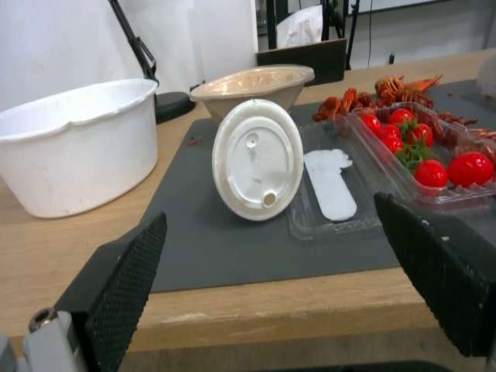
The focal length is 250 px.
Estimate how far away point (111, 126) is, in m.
0.304
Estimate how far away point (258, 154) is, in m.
0.237
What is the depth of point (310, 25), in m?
0.662
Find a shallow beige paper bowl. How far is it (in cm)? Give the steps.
Pixel: (217, 97)
Edge pixels: (201, 101), (304, 83)
Size in the image = sqrt((304 - 201)^2 + (101 - 83)^2) = 105 px
True size: about 16.4 cm
Distance from the camera = focal length * true size / size in the image = 250 * 16.4 / 105 = 39.0 cm
